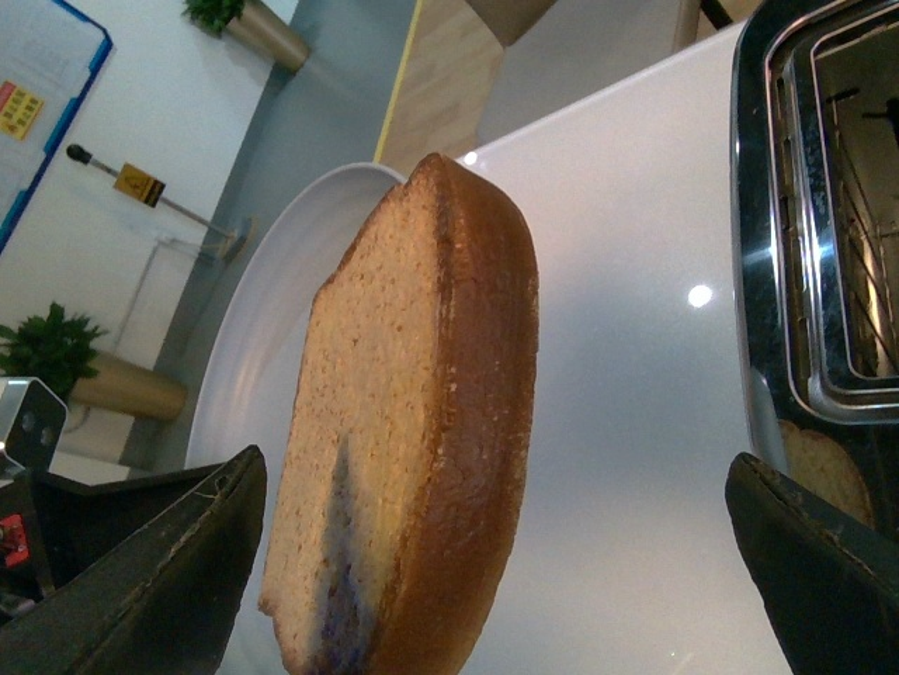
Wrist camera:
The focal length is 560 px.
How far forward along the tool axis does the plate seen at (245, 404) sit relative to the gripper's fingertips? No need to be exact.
0.16 m from the fingertips.
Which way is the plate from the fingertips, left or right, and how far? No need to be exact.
0.11 m to the left, roughly.
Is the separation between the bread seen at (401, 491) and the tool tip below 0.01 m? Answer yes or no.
No
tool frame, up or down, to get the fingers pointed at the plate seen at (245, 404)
Shift down.
